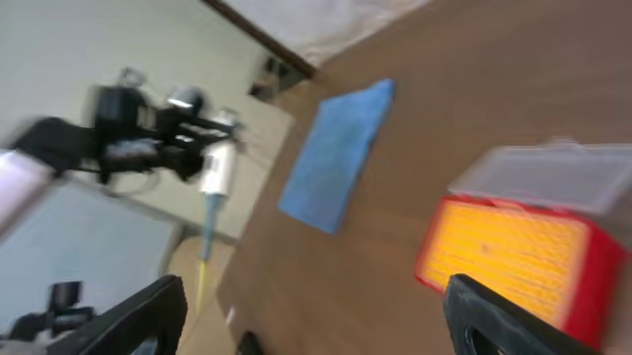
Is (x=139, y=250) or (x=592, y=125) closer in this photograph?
(x=592, y=125)

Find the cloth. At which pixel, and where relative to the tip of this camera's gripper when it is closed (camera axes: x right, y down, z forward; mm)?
[336,157], offset (45, -80, 569)

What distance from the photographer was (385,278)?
0.415m

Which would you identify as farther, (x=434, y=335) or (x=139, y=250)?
(x=139, y=250)

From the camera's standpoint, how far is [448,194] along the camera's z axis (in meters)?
0.385

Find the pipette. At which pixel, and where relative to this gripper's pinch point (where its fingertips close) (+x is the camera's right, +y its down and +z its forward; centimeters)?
(218, 173), offset (-13.0, -4.3, 34.2)

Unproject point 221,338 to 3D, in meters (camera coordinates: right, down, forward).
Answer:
(-0.227, 0.391, 0.789)

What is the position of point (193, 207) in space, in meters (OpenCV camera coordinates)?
(-0.625, 0.145, 1.666)

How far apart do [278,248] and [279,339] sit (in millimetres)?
204

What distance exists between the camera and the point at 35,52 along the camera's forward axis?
1402mm

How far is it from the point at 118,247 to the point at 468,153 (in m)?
1.554

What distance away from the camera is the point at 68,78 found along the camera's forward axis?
4.807 feet

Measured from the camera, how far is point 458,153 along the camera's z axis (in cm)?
39.9

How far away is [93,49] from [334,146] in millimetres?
1439

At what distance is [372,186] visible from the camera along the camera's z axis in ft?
1.709

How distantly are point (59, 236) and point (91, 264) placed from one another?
175 millimetres

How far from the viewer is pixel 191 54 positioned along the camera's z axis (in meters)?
1.672

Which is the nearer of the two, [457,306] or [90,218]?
[457,306]

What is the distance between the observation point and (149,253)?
59.61 inches

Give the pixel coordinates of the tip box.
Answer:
[518,261]
